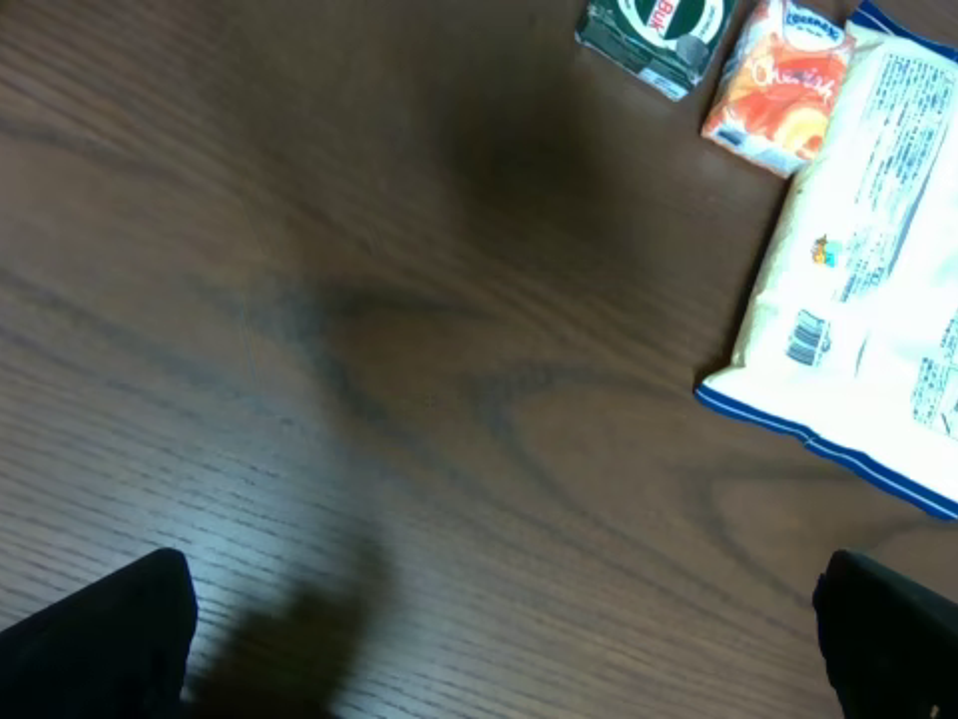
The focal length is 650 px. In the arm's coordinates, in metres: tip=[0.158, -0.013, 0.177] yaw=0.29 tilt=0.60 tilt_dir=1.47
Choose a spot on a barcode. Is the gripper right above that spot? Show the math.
Barcode: pixel (807, 342)
Where the gripper would land: (386, 479)
Error right in the picture ≈ 0.185 m
Error up in the picture ≈ 0.062 m
Picture right, in the arm's axes = (cos(yaw), sin(yaw)) = (cos(0.29), sin(0.29)) = (0.958, 0.286)
Picture up, in the arm's axes = (-sin(yaw), cos(yaw)) = (-0.286, 0.958)
Move = error right · picture right + error up · picture up = 0.185 · (0.958, 0.286) + 0.062 · (-0.286, 0.958) = (0.159, 0.112) m
Target = tip + move = (0.158, -0.013) + (0.159, 0.112) = (0.317, 0.099) m
Length of the move = √(0.159² + 0.112²) = 0.194 m
Lined up (within 0.02 m)? 0.194 ≥ 0.02, so no
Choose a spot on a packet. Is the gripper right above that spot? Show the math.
Packet: pixel (785, 68)
Where the gripper would land: (386, 479)
Error right in the picture ≈ 0.176 m
Error up in the picture ≈ 0.190 m
Picture right, in the arm's axes = (cos(yaw), sin(yaw)) = (cos(0.29), sin(0.29)) = (0.958, 0.286)
Picture up, in the arm's axes = (-sin(yaw), cos(yaw)) = (-0.286, 0.958)
Move = error right · picture right + error up · picture up = 0.176 · (0.958, 0.286) + 0.190 · (-0.286, 0.958) = (0.114, 0.232) m
Target = tip + move = (0.158, -0.013) + (0.114, 0.232) = (0.272, 0.219) m
Length of the move = √(0.114² + 0.232²) = 0.258 m
Lined up (within 0.02 m)? 0.258 ≥ 0.02, so no
